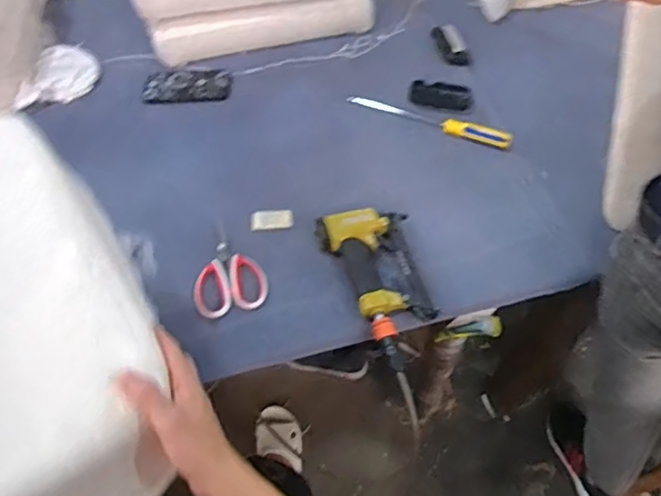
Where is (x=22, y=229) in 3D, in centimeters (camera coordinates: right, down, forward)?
(-32.1, -1.9, 59.4)

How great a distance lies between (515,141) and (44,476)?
0.886m

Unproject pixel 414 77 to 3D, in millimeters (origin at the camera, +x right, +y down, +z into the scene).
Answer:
(162, -331, 1105)

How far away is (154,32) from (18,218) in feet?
2.093

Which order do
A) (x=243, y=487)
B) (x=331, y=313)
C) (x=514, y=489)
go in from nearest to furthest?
(x=243, y=487) → (x=331, y=313) → (x=514, y=489)

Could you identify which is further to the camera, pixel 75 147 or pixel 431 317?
pixel 75 147

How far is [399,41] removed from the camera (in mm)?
1184

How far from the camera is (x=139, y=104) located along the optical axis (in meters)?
1.083

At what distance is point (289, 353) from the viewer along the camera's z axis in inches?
30.79

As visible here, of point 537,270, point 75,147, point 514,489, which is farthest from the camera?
point 514,489

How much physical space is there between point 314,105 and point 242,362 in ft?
1.670

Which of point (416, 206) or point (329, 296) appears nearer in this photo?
point (329, 296)

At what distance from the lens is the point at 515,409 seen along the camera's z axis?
1520 millimetres

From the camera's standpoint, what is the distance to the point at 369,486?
1450 mm

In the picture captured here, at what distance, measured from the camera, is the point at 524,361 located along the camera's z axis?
59.90 inches

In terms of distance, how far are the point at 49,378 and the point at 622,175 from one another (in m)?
0.737

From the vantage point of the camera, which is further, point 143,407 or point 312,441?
point 312,441

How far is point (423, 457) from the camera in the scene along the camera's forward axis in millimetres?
1480

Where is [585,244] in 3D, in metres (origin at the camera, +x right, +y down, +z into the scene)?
(0.402, -0.005, 0.899)

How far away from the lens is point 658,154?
2.420ft

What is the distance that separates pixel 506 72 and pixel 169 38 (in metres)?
0.670

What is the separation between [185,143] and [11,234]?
466mm

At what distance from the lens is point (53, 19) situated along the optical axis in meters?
1.229
